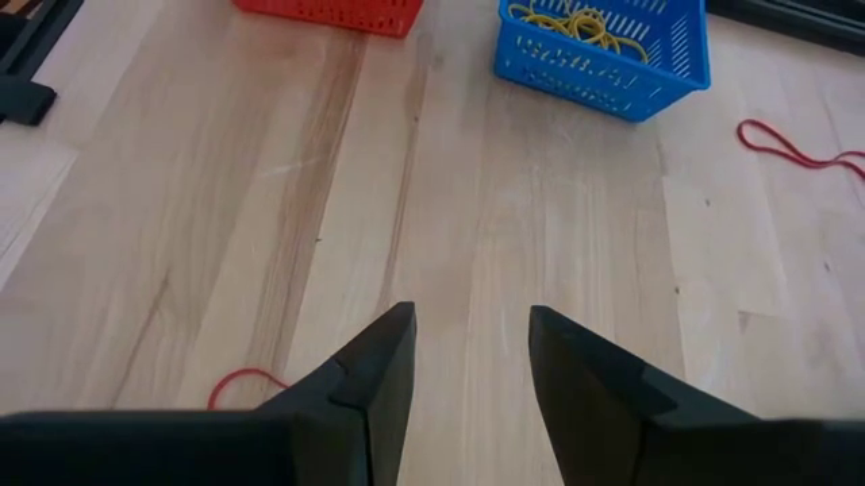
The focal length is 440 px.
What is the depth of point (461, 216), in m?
0.280
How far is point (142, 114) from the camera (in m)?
0.264
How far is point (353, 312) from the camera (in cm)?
24.3
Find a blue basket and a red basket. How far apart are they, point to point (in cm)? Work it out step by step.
Blue basket: pixel (548, 61), depth ≈ 30.3 cm
Red basket: pixel (385, 20), depth ≈ 31.1 cm
Gap across the image ≈ 11.8 cm
Depth gap = 31.1 - 30.3 = 0.8 cm
Straight-line distance = √(gap across the image² + depth gap²) = √(11.8² + 0.8²) = 11.8 cm
